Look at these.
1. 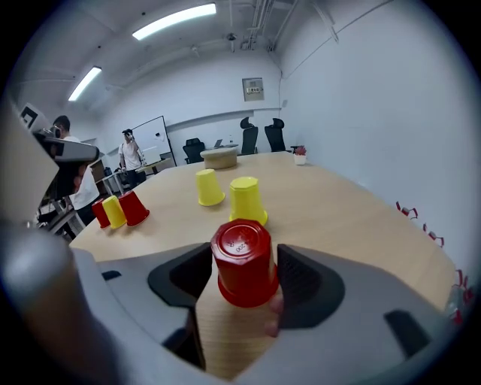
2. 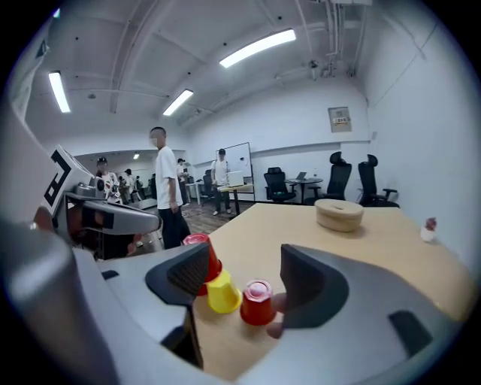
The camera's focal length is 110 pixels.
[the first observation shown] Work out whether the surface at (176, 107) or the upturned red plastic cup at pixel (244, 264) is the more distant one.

surface at (176, 107)

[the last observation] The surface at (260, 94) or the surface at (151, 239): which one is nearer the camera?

surface at (151, 239)

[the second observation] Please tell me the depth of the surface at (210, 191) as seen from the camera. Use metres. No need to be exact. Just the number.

3.44

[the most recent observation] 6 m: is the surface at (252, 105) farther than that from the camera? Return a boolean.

False

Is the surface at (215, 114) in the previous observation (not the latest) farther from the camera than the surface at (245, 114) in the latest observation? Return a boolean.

False

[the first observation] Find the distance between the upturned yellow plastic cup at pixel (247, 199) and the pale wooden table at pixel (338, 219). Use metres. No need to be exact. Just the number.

0.18

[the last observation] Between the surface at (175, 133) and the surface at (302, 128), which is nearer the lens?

surface at (302, 128)

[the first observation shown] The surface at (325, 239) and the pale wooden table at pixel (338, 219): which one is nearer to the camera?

surface at (325, 239)

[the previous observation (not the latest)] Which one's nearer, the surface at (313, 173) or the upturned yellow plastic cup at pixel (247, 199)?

upturned yellow plastic cup at pixel (247, 199)

